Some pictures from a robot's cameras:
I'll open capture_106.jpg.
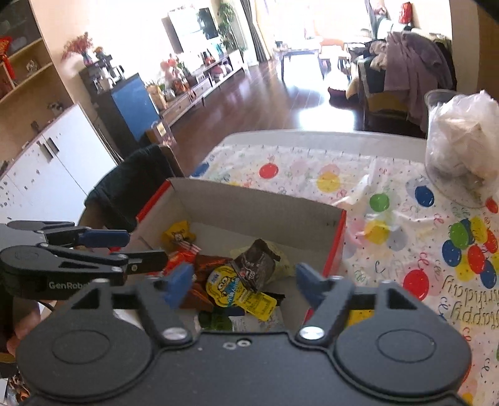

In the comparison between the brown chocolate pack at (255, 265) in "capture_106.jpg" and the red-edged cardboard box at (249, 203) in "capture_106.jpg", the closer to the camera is the brown chocolate pack.
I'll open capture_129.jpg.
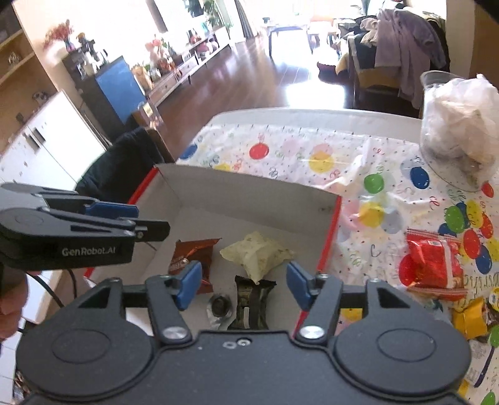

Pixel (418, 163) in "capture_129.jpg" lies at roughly 34.5 cm from the camera.
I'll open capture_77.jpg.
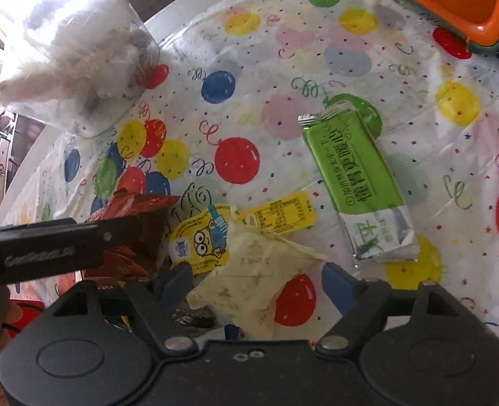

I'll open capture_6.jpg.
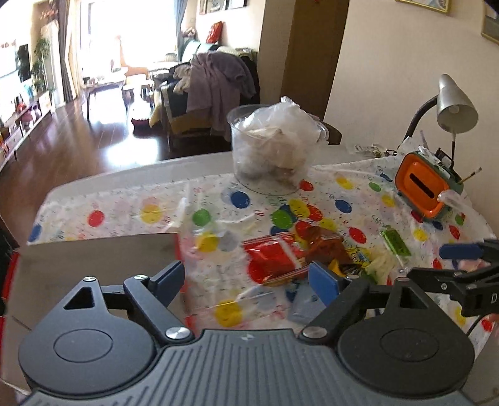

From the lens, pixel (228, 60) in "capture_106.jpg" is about 328.8 cm away.
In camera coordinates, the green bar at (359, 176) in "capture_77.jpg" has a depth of 16.5 cm.
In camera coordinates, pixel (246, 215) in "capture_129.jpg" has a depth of 35.5 cm.
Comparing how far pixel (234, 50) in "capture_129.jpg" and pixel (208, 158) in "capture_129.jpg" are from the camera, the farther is pixel (234, 50) in "capture_129.jpg".
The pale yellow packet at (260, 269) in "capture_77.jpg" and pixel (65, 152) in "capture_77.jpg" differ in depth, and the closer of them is the pale yellow packet at (260, 269) in "capture_77.jpg".
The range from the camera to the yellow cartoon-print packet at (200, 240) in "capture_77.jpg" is 20.7 cm.
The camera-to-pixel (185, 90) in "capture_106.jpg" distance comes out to 258.6 cm.
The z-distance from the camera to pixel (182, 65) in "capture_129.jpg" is 244.9 cm.
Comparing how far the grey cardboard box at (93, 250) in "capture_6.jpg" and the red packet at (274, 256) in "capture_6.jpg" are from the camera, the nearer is the grey cardboard box.
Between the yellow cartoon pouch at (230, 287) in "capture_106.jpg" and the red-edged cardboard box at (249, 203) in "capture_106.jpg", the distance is 11.6 cm.
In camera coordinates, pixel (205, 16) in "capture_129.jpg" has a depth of 298.8 cm.
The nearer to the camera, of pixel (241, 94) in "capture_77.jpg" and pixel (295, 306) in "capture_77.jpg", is pixel (295, 306) in "capture_77.jpg".
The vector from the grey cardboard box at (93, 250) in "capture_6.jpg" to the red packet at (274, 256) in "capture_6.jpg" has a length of 27.8 cm.
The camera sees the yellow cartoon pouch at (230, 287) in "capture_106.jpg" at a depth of 27.9 cm.
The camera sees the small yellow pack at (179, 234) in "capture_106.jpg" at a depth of 37.4 cm.
